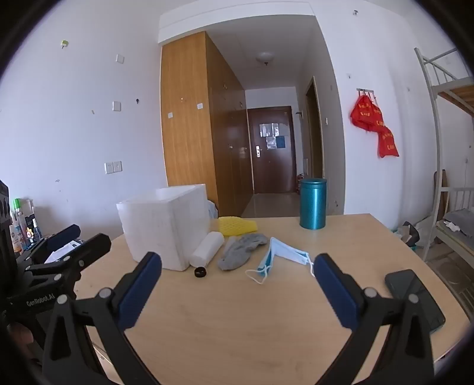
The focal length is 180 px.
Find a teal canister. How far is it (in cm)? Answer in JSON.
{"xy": [311, 201], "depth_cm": 49.8}
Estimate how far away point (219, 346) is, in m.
0.18
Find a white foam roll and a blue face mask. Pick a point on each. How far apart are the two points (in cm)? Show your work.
White foam roll: at (208, 248), depth: about 40.6 cm
Blue face mask: at (278, 249), depth: about 37.9 cm
Gap in the image plane: about 15.8 cm
Depth gap = 40.6 - 37.9 = 2.7 cm
Distance = sqrt(gap in the image plane^2 + depth gap^2) = sqrt(15.8^2 + 2.7^2) = 16.0 cm
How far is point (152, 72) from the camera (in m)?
1.48
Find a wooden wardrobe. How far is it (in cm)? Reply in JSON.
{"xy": [204, 126], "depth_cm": 170.8}
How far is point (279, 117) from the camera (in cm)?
381.2
